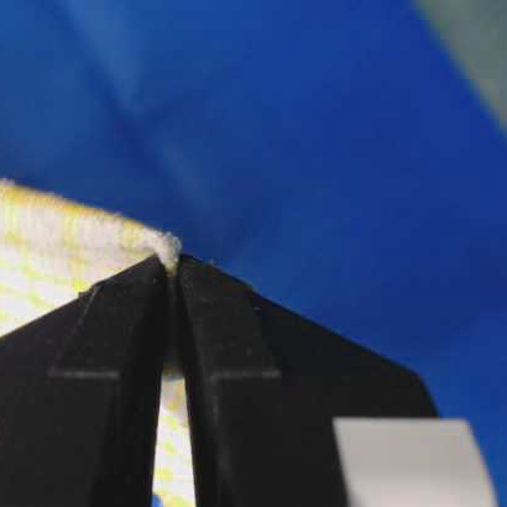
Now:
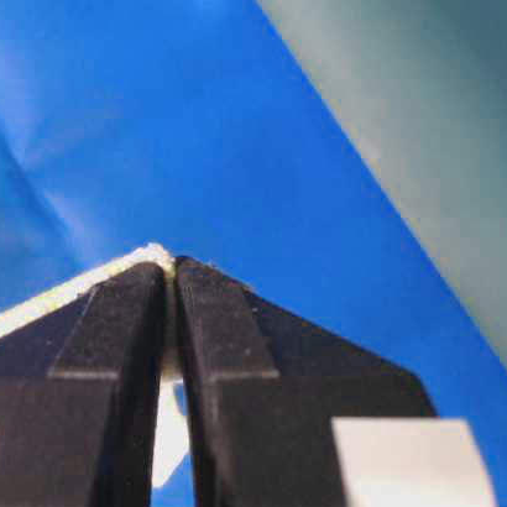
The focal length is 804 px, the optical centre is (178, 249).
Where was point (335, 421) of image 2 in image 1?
on the gripper
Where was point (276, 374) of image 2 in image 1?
on the gripper
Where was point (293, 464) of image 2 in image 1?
on the gripper
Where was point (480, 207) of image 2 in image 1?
out of view
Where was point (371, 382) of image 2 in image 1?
on the gripper
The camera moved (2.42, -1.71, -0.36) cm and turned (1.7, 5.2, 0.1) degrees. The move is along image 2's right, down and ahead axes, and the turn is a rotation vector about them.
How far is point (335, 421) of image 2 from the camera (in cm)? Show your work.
Match in image 1: it moves with the camera, so can't triangulate
Depth: about 7.8 cm
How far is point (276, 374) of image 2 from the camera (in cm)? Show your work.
Match in image 1: it moves with the camera, so can't triangulate
Depth: about 8.8 cm
